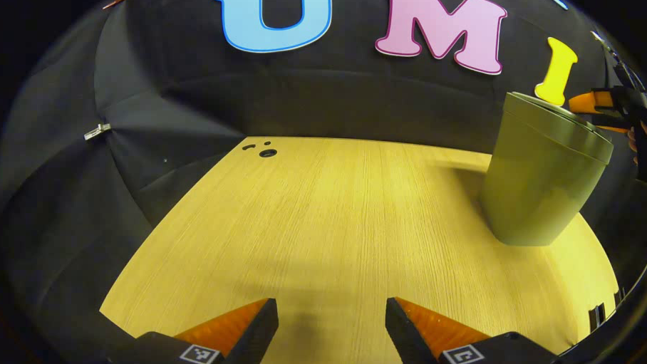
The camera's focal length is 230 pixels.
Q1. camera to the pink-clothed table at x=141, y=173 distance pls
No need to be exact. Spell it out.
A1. Not visible

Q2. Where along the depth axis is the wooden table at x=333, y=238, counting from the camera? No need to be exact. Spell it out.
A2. Thirty-eight centimetres

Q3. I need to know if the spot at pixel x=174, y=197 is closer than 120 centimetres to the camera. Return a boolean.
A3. True

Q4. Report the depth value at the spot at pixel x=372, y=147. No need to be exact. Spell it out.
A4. Seventy-one centimetres

